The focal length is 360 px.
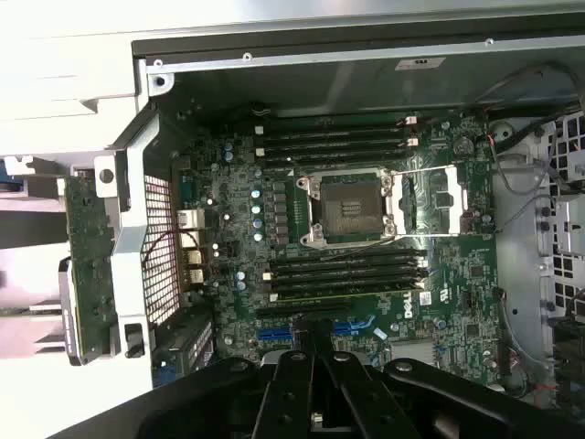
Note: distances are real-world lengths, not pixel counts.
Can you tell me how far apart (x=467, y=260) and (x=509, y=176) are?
100 mm

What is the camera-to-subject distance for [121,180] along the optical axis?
0.712 ft

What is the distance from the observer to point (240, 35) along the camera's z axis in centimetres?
19.8

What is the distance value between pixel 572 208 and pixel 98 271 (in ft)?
1.300

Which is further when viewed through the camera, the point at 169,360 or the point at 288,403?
the point at 169,360

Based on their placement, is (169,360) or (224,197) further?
(224,197)

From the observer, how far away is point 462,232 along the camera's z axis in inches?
12.11

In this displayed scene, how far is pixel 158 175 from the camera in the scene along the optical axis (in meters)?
0.283

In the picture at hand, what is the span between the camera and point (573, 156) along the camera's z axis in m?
0.333

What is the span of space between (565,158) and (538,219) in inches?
2.56

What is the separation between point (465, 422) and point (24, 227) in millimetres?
334

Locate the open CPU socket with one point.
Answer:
(352, 206)

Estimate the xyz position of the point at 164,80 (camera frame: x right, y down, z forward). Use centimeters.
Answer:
(-7.2, -8.2, 20.5)

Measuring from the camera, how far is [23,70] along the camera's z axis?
8.27 inches

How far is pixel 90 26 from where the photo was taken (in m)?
0.196

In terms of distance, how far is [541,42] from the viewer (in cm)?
20.5

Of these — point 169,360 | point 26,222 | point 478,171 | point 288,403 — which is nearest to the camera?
point 288,403

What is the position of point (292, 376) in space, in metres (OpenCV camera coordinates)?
(0.000, 0.040, 0.094)
